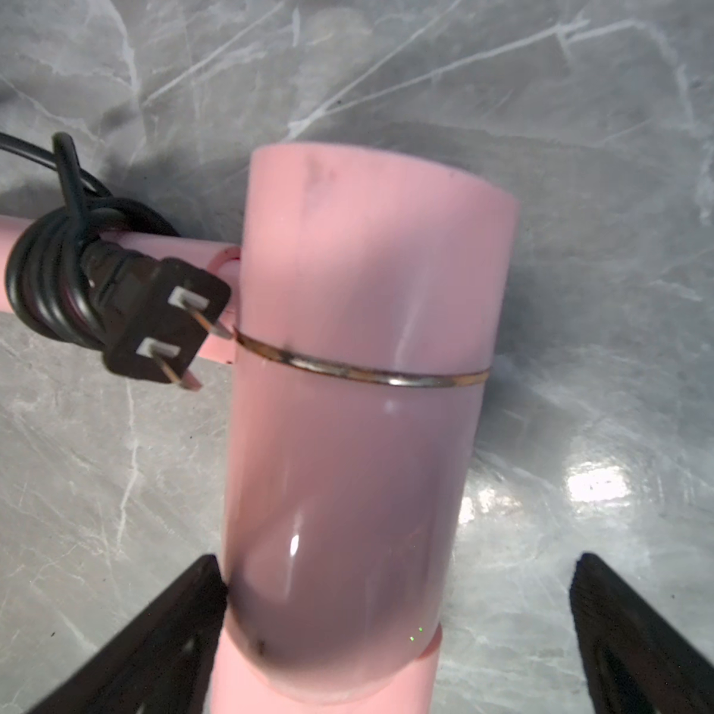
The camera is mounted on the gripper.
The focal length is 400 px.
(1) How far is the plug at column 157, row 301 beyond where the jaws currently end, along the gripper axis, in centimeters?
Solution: 1.9
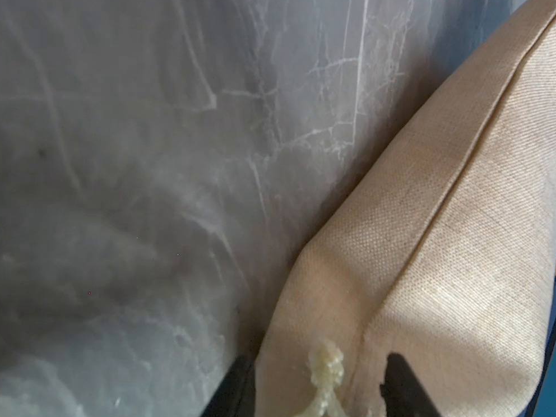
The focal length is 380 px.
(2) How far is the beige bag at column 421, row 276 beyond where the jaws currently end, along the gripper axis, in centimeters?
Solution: 3.6
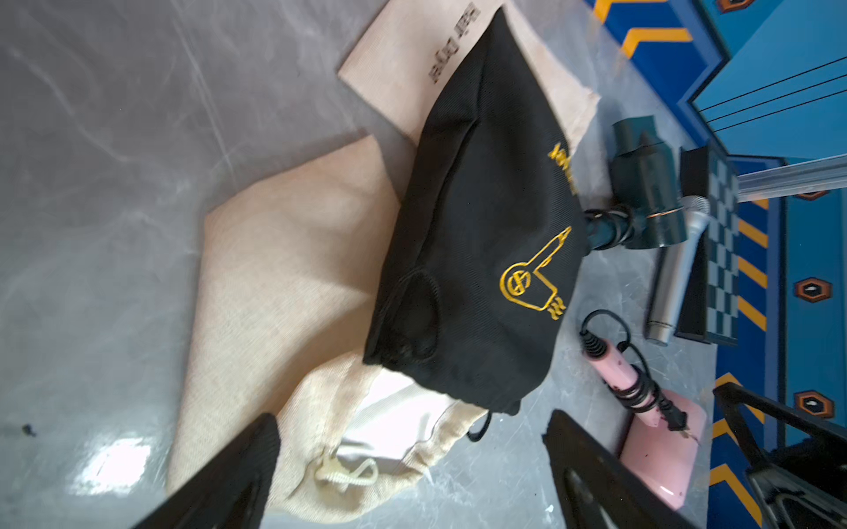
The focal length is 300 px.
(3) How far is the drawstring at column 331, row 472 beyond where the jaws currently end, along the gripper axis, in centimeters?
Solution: 4.7
